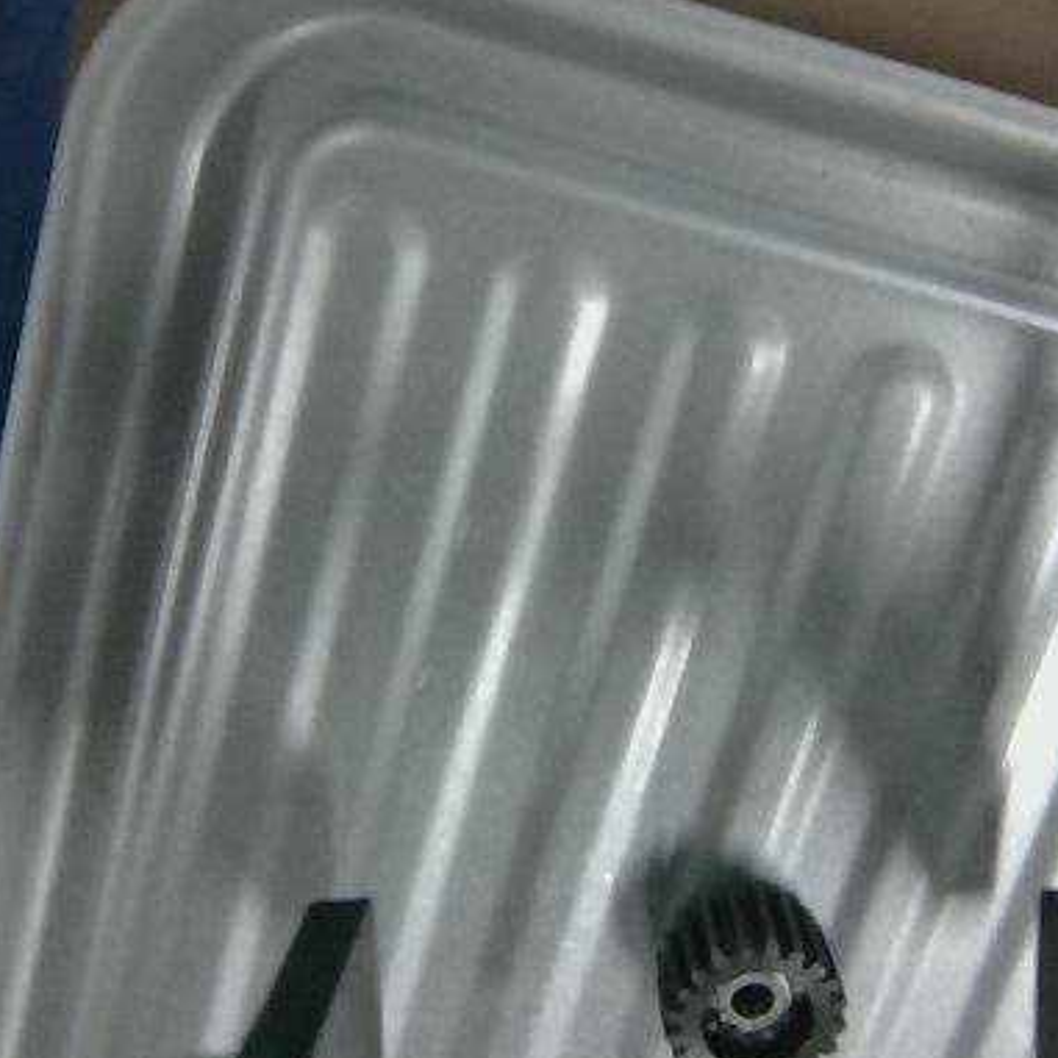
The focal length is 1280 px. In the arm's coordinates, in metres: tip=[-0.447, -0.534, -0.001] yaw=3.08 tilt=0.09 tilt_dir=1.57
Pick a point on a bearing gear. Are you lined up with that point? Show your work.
Bearing gear: at (745, 964)
Going straight down, the gripper lands at: (703, 951)
Offset right in the image ~ 0.005 m
Offset up in the image ~ 0.006 m
Image right, in the arm's axes = (cos(yaw), sin(yaw)) = (cos(3.08), sin(3.08)) = (-0.998, 0.062)
Image up, in the arm's axes = (-sin(yaw), cos(yaw)) = (-0.062, -0.998)
Move = offset right * image right + offset up * image up = 0.005 * (-0.998, 0.062) + 0.006 * (-0.062, -0.998) = (-0.005, -0.006) m
New position = tip + move = (-0.447, -0.534) + (-0.005, -0.006) = (-0.452, -0.540) m
Distance to move = sqrt((-0.005)**2 + (-0.006)**2) = 0.008 m
Lined up (within 0.02 m)? 0.008 < 0.02, so yes
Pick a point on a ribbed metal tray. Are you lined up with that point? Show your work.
Ribbed metal tray: at (609, 434)
Going straight down, the gripper lands at: (703, 951)
Offset right in the image ~ -0.010 m
Offset up in the image ~ 0.067 m
Image right, in the arm's axes = (cos(yaw), sin(yaw)) = (cos(3.08), sin(3.08)) = (-0.998, 0.062)
Image up, in the arm's axes = (-sin(yaw), cos(yaw)) = (-0.062, -0.998)
Move = offset right * image right + offset up * image up = -0.010 * (-0.998, 0.062) + 0.067 * (-0.062, -0.998) = (0.006, -0.067) m
New position = tip + move = (-0.447, -0.534) + (0.006, -0.067) = (-0.441, -0.601) m
Distance to move = sqrt(0.006**2 + (-0.067)**2) = 0.067 m
Lined up (within 0.02 m)? 0.067 >= 0.02, so no
